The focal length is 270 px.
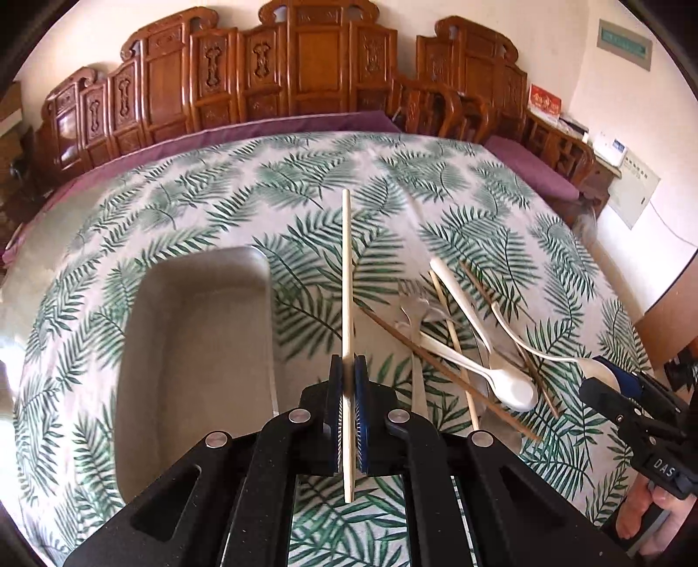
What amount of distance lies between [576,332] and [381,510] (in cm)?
29.9

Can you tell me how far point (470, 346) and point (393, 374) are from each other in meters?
0.08

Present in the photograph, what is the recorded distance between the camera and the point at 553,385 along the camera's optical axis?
202mm

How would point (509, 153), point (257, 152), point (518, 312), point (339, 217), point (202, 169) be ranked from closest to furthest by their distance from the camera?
point (518, 312) → point (339, 217) → point (202, 169) → point (257, 152) → point (509, 153)

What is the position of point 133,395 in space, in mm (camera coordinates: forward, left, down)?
(141, 159, 73)

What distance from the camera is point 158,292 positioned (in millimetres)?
201

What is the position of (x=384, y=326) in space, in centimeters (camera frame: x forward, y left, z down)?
(23.5, -3.2, 2.7)

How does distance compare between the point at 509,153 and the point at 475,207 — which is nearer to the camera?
the point at 475,207

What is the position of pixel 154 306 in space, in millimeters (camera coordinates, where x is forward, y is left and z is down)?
(196, 175, 9)

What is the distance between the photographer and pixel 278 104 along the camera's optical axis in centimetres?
90.9

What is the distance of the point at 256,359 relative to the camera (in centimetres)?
20.6

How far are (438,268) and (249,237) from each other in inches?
8.34

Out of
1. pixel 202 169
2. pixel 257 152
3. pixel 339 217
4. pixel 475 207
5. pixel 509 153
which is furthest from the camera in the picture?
pixel 509 153

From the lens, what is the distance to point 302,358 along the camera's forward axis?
212 mm

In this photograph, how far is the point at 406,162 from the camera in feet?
1.47

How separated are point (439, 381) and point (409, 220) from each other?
210 millimetres

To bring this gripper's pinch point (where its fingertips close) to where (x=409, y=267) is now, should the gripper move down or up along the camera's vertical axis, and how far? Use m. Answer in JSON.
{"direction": "up", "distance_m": 0.067}

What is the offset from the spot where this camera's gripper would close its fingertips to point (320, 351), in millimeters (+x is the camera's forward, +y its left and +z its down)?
(86, 23, 10)

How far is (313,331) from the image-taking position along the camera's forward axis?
8.97 inches

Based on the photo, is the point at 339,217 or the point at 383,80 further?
the point at 383,80

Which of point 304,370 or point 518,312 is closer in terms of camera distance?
point 304,370

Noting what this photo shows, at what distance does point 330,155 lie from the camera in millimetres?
439

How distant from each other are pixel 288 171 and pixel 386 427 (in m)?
0.42

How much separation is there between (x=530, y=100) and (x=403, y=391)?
175.5 cm

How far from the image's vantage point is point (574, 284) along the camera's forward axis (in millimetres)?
293

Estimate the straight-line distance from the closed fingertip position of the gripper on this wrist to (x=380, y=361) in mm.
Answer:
90

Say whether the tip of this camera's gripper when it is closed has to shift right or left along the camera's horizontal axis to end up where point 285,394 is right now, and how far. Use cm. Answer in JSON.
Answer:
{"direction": "left", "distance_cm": 4.8}
